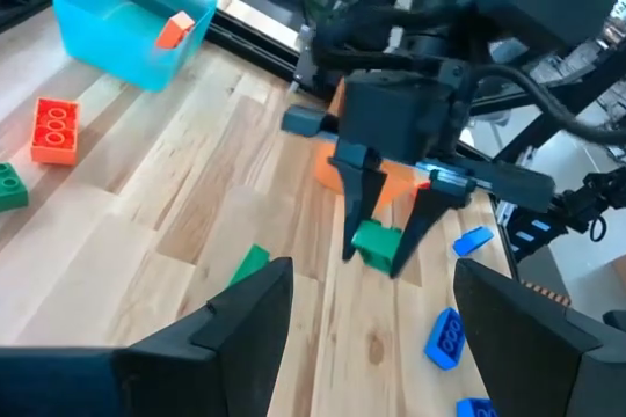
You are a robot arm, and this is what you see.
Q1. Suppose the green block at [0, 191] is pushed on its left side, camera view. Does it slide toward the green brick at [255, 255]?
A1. yes

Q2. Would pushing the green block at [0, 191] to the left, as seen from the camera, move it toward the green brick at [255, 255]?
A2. no

